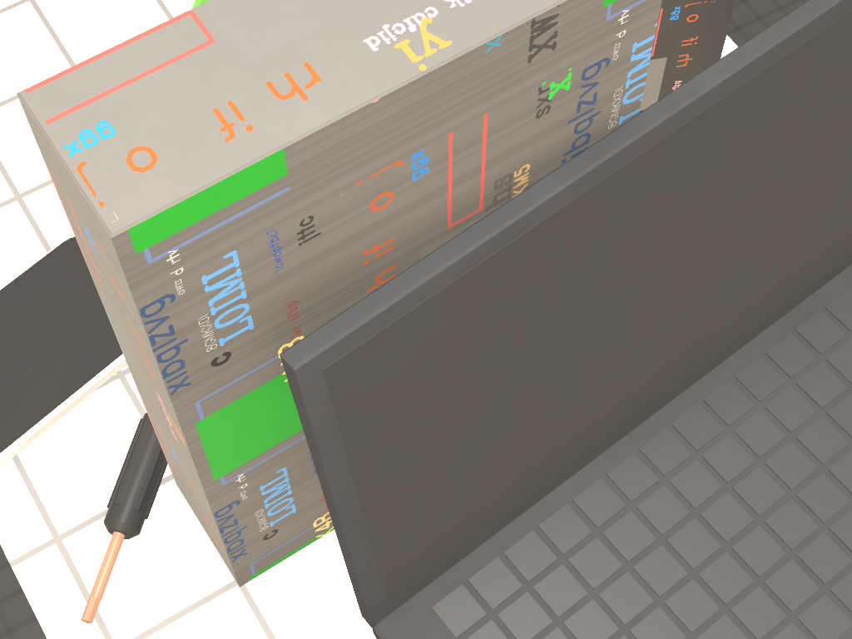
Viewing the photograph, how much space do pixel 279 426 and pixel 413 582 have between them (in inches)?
4.32

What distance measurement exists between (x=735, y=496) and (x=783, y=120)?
169 mm

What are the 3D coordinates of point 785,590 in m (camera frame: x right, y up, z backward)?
(0.147, -0.111, -0.582)

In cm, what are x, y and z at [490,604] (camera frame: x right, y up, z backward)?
(2.6, -11.6, -58.0)

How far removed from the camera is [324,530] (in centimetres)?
60.3

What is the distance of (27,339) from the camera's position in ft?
2.121

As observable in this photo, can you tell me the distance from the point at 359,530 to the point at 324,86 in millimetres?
193

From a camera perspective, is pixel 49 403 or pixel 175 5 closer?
pixel 49 403

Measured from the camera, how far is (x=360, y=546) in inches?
20.63

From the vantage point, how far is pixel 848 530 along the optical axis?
23.40 inches

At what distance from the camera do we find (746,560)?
23.16 inches

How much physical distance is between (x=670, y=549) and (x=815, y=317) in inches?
5.25

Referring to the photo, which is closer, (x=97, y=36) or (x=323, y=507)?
(x=323, y=507)

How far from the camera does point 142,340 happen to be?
42.3cm

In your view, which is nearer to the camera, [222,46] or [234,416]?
[222,46]

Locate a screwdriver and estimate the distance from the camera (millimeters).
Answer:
(129, 502), 598 millimeters

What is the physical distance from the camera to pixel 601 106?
456mm

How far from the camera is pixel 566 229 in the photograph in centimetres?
47.2
